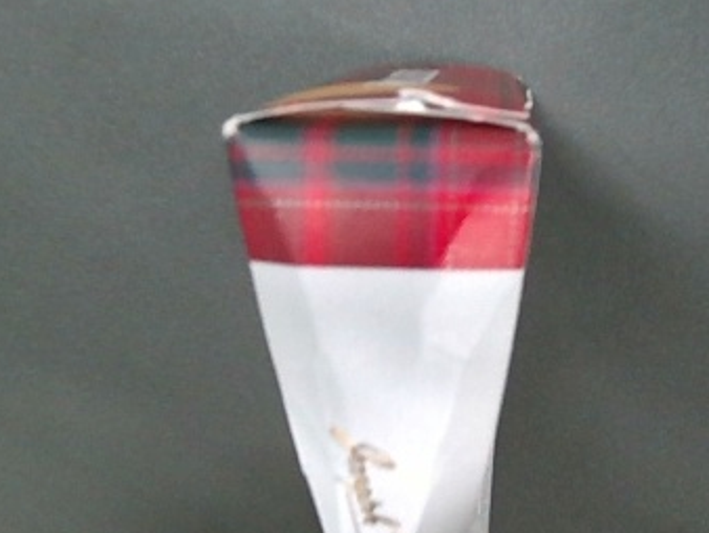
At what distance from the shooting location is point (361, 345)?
10.4cm

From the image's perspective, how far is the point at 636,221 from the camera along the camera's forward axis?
196mm

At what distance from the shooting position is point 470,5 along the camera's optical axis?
19.2 cm

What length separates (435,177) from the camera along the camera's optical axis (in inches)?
3.86

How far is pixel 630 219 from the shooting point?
0.196 meters

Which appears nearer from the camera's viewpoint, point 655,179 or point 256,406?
point 655,179

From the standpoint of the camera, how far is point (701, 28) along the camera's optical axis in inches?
7.19

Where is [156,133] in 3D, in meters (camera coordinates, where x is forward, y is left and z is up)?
(0.215, 0.049, 0.033)

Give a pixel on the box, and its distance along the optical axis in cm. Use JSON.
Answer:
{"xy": [393, 420], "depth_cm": 10.5}

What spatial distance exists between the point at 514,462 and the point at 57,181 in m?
0.142

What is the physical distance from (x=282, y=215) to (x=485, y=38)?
0.109 metres

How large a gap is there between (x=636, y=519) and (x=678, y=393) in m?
0.040

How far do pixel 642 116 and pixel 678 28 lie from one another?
0.069 feet

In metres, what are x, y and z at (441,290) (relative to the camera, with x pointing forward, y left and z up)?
(0.100, -0.011, -0.003)

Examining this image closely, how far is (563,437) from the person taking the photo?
214 mm

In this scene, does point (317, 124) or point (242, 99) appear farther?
point (242, 99)

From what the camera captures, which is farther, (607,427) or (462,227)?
(607,427)

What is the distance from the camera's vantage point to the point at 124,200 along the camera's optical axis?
22.1cm
